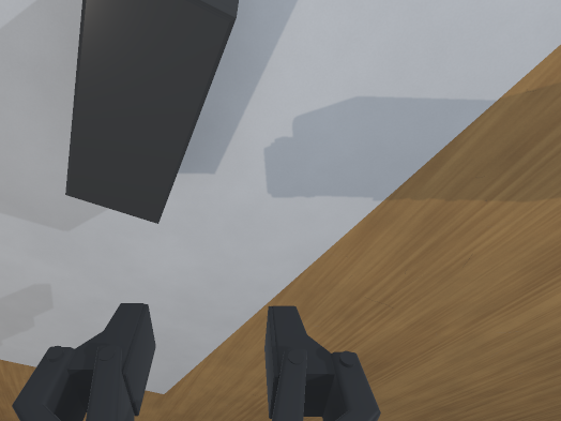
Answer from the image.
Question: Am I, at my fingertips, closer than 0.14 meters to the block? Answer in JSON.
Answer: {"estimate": true}

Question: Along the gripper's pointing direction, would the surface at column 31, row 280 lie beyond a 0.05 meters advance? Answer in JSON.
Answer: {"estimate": true}

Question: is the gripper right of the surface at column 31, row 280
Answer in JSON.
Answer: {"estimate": true}

